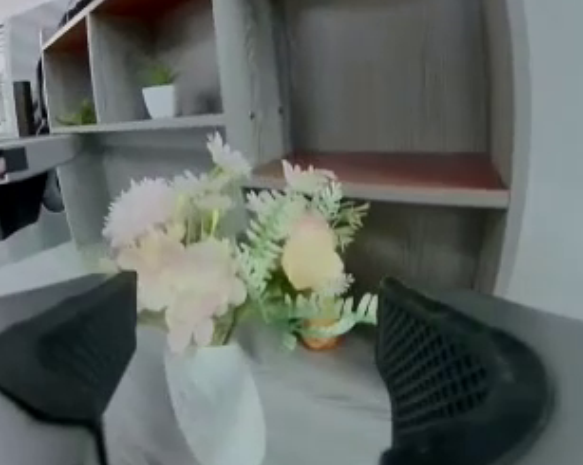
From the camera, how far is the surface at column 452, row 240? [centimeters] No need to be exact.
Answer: I'd say 34 cm.
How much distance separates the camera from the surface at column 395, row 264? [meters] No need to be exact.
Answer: About 0.40 m from the camera.
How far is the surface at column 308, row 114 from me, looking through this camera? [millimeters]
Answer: 359 mm from the camera.
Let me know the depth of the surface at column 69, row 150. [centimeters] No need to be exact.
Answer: 20 cm.
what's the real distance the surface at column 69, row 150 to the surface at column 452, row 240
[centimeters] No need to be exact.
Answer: Around 42 cm.
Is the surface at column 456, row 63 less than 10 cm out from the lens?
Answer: No.
